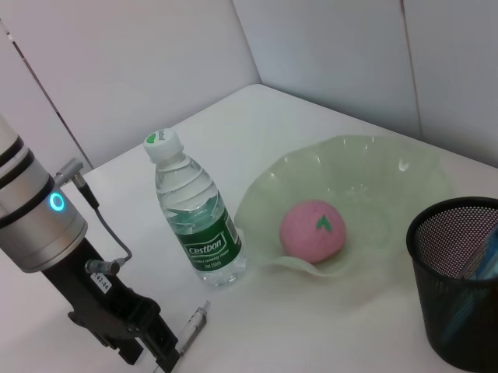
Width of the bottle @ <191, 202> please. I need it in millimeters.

About 57 mm.

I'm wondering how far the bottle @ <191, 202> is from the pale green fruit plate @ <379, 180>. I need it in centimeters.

Just about 22.1 cm.

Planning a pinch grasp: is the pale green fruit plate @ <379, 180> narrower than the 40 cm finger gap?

Yes.

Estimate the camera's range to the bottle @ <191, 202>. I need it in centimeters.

Estimated at 44.8 cm.

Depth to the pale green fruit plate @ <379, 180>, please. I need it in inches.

21.1 in, roughly.

